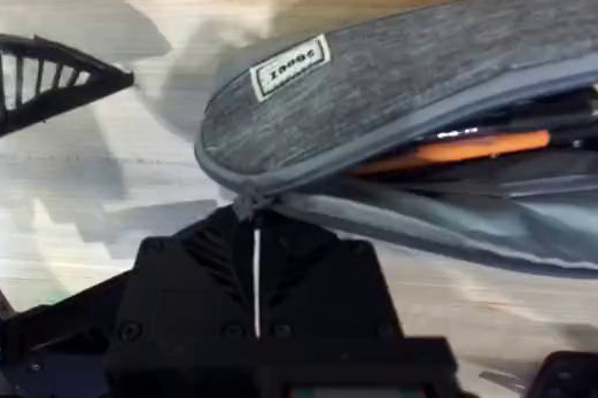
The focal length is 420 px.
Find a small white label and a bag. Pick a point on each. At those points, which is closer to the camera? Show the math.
Small white label: pixel (309, 55), depth ~ 18.0 cm
Bag: pixel (385, 82), depth ~ 14.5 cm
Compare the depths: 14.5 < 18.0
Closer: bag
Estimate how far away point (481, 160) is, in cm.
21.4
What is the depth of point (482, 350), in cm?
32.7
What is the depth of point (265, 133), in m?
0.17
